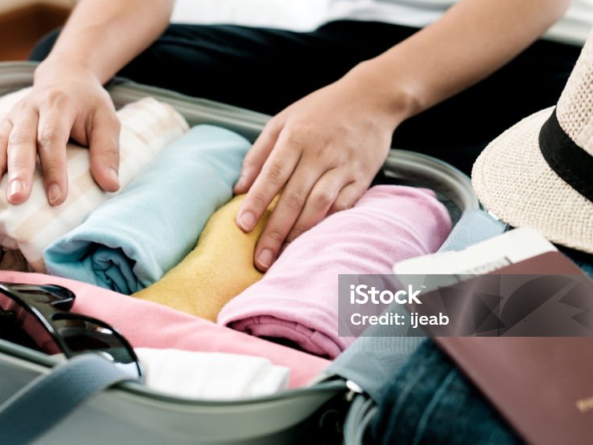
Question: Judge whether the teal folded cloth seen at (152,214) lies more than 2 metres away from the camera.
1: Yes
2: No
Answer: 2

Question: I'd like to know the distance between the teal folded cloth seen at (152,214) and the black sunglasses seen at (51,321).
1: 0.09 metres
2: 0.17 metres
3: 0.03 metres
4: 0.05 metres
Answer: 2

Question: Compute the depth of the black sunglasses seen at (51,321) in camera coordinates.
1: 0.89 metres
2: 0.24 metres
3: 0.46 metres
Answer: 1

Question: If I'm looking through this camera, how far away is the pink folded cloth seen at (163,323)?
1: 1.72 metres
2: 0.94 metres
Answer: 2

